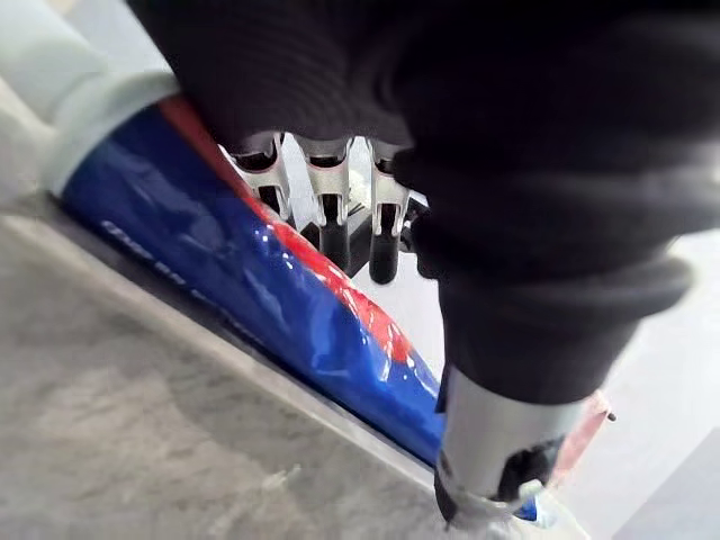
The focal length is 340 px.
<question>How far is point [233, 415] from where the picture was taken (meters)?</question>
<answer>I'd estimate 0.090 m.</answer>
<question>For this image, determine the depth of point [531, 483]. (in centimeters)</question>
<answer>It's roughly 8.5 cm from the lens.</answer>
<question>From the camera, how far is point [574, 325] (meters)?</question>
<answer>Roughly 0.057 m from the viewpoint.</answer>
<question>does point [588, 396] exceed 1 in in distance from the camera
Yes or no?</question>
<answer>yes</answer>
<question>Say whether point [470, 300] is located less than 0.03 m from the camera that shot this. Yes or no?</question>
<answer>no</answer>
